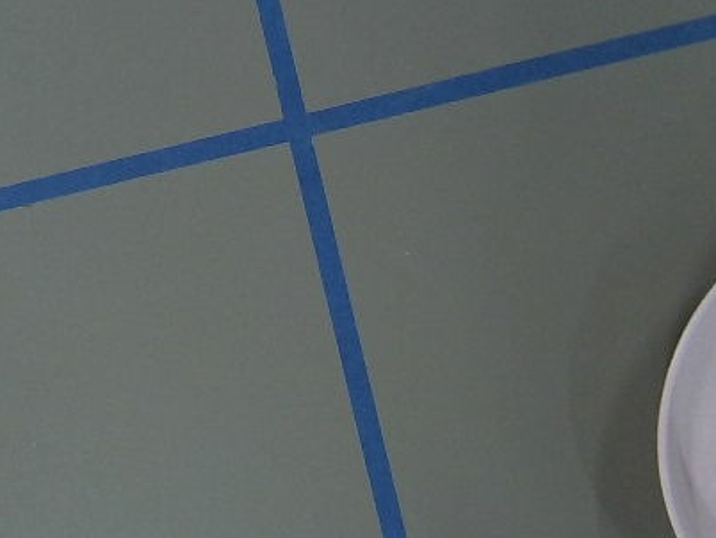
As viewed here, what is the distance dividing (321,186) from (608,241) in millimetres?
125

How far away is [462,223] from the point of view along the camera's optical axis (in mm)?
360

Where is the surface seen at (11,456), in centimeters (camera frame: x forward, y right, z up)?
(35.2, -15.2, -8.2)

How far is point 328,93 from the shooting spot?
0.357 metres

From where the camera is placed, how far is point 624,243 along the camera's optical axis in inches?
14.26

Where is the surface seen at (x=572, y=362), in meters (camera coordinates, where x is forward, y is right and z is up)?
(0.362, 0.092, -0.040)

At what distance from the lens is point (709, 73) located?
1.192 ft

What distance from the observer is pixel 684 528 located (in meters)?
0.339

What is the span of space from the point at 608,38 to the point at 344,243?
0.466 feet

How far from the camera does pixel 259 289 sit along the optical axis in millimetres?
357

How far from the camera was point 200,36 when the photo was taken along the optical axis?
354mm

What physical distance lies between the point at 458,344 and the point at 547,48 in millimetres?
132

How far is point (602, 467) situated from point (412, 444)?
83 millimetres

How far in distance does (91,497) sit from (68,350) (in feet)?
0.216

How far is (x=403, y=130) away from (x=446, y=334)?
89 millimetres

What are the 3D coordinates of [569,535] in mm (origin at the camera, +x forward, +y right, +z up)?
(363, 91, -116)

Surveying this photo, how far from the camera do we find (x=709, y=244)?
0.364 metres

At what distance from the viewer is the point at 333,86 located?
1.172ft
